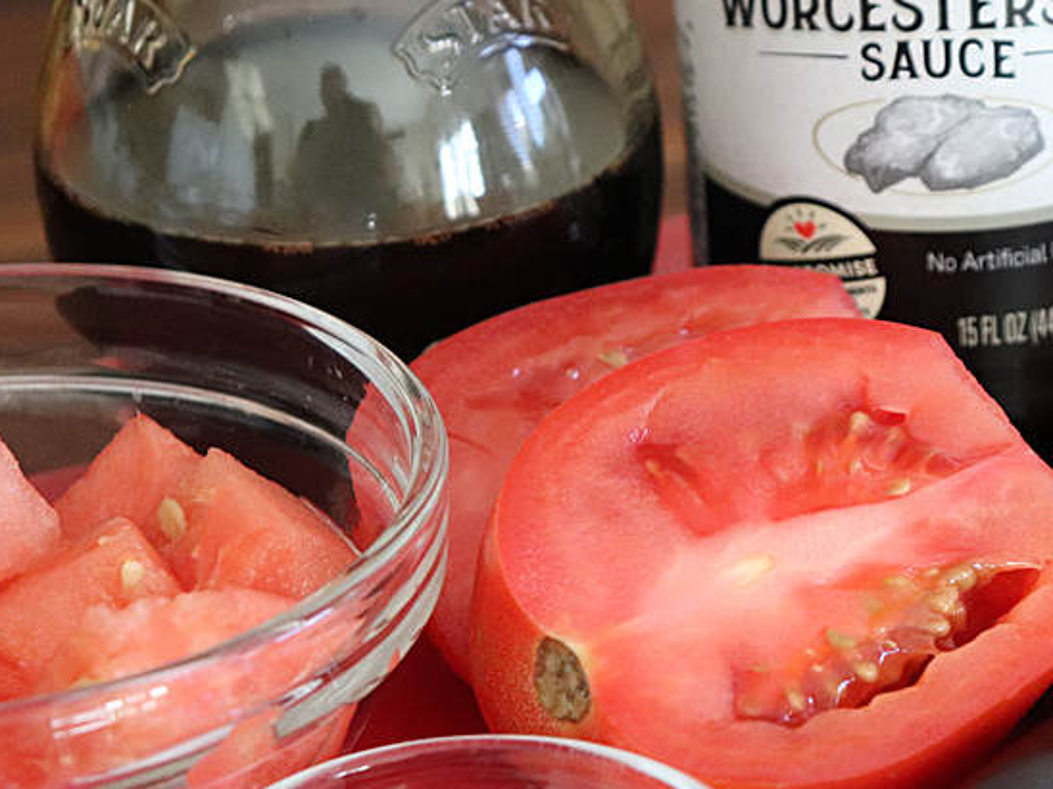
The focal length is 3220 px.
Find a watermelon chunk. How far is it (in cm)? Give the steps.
Pixel: (154, 634)
Edges: (39, 676), (289, 599)
Size in pixels = sqrt((289 - 39)**2 + (676 - 599)**2) = 262 px
True size ~ 2.7 cm
Depth = focal length * true size / size in pixels = 3220 * 2.7 / 262 = 33.2 cm
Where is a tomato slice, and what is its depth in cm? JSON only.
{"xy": [788, 573], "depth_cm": 35.9}
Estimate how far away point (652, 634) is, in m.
0.35
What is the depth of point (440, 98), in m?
0.42
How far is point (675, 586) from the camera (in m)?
0.35
